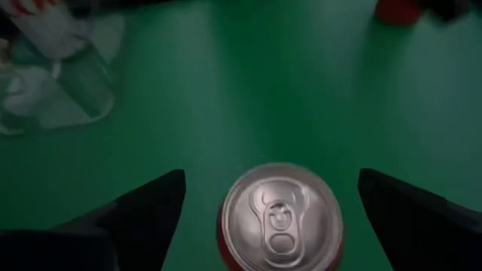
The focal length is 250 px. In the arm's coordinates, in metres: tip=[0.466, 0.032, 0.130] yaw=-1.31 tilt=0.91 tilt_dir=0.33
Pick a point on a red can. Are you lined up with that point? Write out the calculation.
Red can: pixel (280, 217)
Where the gripper would land if lowered vertically: (267, 183)
Offset right in the image: about 0.004 m
Offset up in the image: about -0.015 m
Image right, in the arm's axes = (cos(yaw), sin(yaw)) = (cos(-1.31), sin(-1.31)) = (0.258, -0.966)
Image up, in the arm's axes = (-sin(yaw), cos(yaw)) = (0.966, 0.258)
Move = offset right * image right + offset up * image up = 0.004 * (0.258, -0.966) + (-0.015) * (0.966, 0.258) = (-0.013, -0.008) m
Goal = tip + move = (0.466, 0.032) + (-0.013, -0.008) = (0.453, 0.024) m
Distance to move = sqrt((-0.013)^2 + (-0.008)^2) = 0.015 m
Lined up (within 0.02 m)? 0.015 < 0.02, so yes
